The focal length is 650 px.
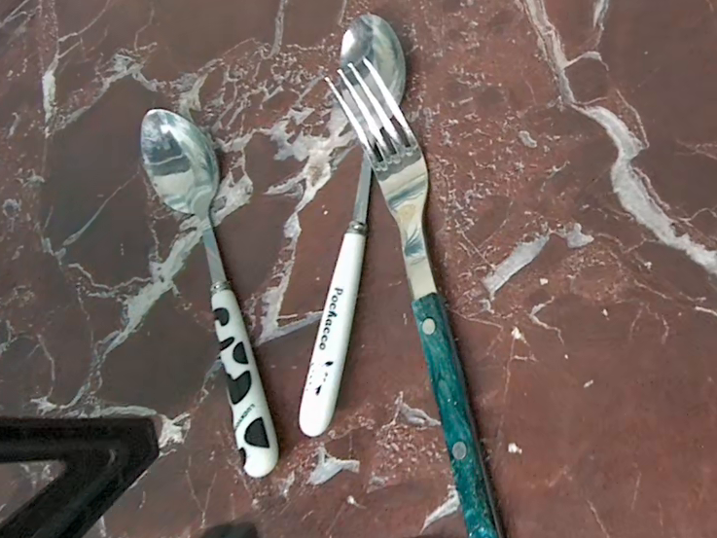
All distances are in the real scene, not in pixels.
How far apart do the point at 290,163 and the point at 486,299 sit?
0.419 feet

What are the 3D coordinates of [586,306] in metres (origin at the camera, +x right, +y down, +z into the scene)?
(0.087, 0.015, 0.245)

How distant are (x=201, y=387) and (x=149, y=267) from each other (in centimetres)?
7.2

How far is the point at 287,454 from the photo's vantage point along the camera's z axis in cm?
31.9

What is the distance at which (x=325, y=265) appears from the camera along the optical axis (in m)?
0.324

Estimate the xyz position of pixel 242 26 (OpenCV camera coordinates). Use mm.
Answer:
(-60, -125, 383)

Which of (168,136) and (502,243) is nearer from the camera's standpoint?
(502,243)

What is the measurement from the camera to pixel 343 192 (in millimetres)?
324

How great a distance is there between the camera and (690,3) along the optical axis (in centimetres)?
23.3

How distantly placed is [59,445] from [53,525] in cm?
2.4

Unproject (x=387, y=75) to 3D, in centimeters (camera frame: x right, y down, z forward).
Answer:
(1.4, -8.4, 30.6)

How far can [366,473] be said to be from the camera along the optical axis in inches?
11.57

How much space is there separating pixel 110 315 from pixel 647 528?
0.291 m

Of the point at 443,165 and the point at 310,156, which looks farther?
the point at 310,156

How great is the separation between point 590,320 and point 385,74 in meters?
0.142

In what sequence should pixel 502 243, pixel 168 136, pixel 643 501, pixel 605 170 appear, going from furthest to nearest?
pixel 168 136 > pixel 502 243 > pixel 605 170 > pixel 643 501

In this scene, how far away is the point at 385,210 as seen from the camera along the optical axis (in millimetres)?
308

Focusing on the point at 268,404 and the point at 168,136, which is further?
the point at 168,136

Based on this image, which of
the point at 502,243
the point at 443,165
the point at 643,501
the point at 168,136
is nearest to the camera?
the point at 643,501

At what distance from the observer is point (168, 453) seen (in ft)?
1.183

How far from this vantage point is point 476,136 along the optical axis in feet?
0.937

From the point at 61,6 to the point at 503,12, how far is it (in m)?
0.318

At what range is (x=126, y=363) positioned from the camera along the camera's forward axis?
38.8cm
